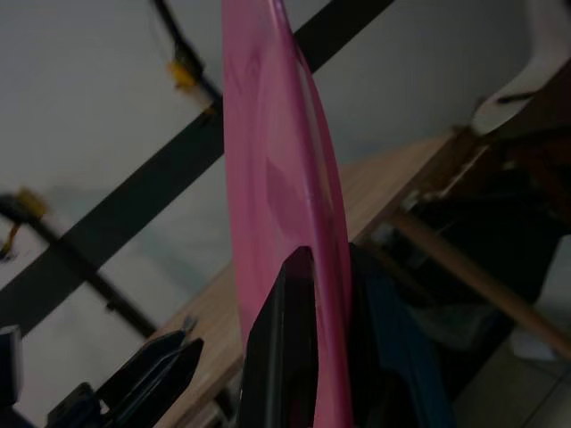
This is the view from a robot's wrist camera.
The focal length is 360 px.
Input: If I'm looking through this camera, how far away is the surface at x=356, y=270?
Output: 8.1 cm
Input: If I'm looking through this camera, how far away is the surface at x=142, y=390?
Output: 21.2 cm
Input: If I'm looking through this camera, how far away is the surface at x=435, y=377?
Output: 6.5 cm
Input: If I'm looking through this camera, how far away is the surface at x=324, y=259?
Output: 7.5 cm
Input: If I'm looking through this camera, how far away is the surface at x=274, y=204?
Output: 14.7 cm
Input: If I'm looking through this camera, how far away is the surface at x=250, y=114?
Output: 17.1 cm
Input: Estimate the distance between the camera and the surface at x=289, y=295.
Output: 7.3 cm
